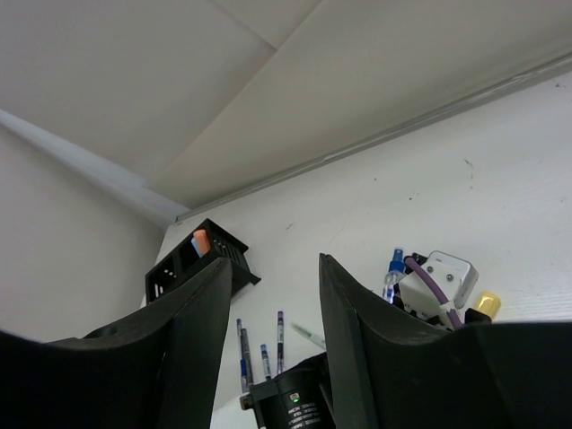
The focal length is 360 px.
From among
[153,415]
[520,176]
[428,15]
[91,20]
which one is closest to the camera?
[153,415]

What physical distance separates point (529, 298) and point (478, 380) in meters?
0.494

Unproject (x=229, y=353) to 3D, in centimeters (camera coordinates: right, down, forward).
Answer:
(-10.7, 26.2, 66.7)

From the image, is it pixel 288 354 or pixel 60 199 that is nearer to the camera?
pixel 288 354

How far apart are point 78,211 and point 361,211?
2.519 feet

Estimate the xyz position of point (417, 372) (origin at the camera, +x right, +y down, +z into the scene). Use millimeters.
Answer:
(15, 18, 40)

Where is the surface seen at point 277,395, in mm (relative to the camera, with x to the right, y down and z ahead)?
(-8, 157, 304)

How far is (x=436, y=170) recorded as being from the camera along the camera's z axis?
60.6cm

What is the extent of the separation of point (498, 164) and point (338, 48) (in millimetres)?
323

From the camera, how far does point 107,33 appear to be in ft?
2.093

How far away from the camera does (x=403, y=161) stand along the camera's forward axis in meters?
0.662

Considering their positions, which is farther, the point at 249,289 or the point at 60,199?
the point at 60,199

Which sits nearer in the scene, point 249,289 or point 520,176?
point 520,176

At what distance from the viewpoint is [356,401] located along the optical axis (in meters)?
0.060

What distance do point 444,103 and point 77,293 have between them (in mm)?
951

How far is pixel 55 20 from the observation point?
24.67 inches

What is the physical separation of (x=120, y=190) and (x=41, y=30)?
524 millimetres

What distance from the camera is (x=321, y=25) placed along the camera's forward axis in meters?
0.574

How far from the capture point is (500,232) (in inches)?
19.21

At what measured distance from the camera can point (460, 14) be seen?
1.777 ft

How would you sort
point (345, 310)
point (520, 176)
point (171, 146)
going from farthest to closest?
point (171, 146)
point (520, 176)
point (345, 310)

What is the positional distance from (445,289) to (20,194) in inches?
37.74

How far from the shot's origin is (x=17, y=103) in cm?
81.7
